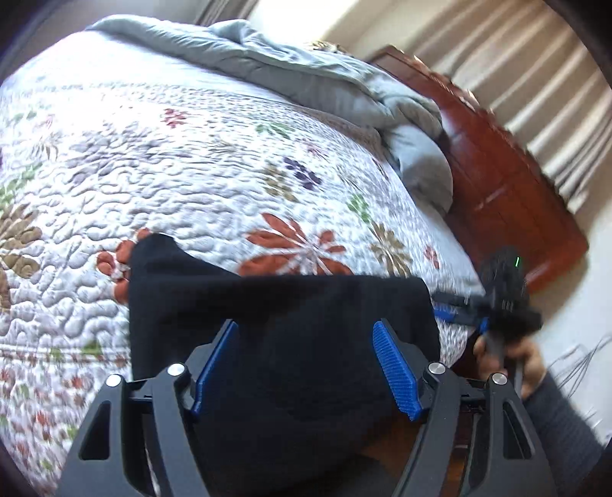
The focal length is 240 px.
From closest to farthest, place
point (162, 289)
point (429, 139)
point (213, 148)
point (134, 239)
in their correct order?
point (162, 289) < point (134, 239) < point (213, 148) < point (429, 139)

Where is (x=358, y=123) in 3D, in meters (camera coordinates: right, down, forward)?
(0.175, -0.456, 0.677)

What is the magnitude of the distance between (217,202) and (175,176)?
2.76 inches

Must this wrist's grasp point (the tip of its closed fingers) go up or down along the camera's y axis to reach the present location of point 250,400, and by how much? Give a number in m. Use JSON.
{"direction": "down", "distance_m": 0.068}

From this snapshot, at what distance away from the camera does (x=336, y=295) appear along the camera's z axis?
0.236 metres

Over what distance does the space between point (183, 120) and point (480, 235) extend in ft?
3.513

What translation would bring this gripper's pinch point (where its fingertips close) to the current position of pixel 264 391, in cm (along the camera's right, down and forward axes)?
(-3.1, 6.4, 2.5)

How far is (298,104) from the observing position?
671mm

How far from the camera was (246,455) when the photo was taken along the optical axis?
11.9 cm

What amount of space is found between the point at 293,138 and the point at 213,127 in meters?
0.193

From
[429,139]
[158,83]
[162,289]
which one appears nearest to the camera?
[162,289]

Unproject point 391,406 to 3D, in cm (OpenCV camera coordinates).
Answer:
(8.4, 14.3, 18.6)

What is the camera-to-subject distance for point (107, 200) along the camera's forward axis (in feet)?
0.611

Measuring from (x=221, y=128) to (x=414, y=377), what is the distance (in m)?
0.471

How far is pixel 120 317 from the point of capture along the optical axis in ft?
0.500

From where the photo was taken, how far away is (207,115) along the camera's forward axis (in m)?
0.383

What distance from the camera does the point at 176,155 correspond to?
10.83 inches

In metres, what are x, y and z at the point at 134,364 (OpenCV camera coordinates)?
(-0.127, 0.077, 0.127)

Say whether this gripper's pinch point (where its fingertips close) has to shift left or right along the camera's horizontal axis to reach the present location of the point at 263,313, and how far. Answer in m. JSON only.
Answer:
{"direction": "left", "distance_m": 0.035}

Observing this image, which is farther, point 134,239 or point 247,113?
point 247,113

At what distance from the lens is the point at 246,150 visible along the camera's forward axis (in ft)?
1.201

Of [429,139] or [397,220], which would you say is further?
[429,139]

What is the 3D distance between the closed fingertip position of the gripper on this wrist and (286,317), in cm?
7.3

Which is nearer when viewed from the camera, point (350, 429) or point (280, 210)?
point (350, 429)

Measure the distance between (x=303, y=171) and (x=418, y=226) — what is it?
37.2 cm

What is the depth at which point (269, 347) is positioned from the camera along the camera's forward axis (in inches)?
7.00

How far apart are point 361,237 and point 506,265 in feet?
0.788
